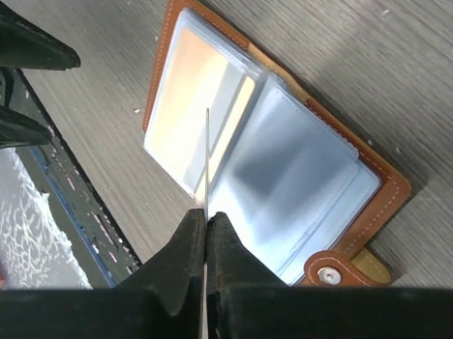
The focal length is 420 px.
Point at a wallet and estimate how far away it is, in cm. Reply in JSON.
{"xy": [256, 151], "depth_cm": 20.7}
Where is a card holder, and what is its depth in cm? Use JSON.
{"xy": [347, 259], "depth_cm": 17.9}
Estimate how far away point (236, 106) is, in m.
0.207
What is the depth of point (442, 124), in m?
0.152
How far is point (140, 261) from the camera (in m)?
0.358
